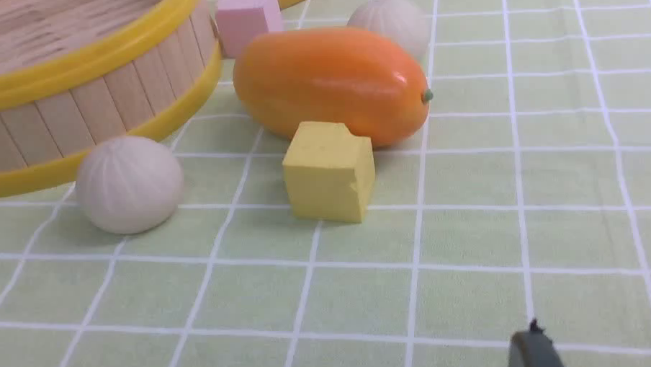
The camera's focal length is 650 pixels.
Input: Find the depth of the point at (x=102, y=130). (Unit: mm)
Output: 371 millimeters.
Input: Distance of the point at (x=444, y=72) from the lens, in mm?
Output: 406 millimeters.
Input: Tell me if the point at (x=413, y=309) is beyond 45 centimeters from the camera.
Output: No.
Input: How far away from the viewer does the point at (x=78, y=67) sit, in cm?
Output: 34.4 centimeters.
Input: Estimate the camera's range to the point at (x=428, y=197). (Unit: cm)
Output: 32.6 centimeters.
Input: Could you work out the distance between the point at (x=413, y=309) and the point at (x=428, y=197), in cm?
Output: 7.1 centimeters.
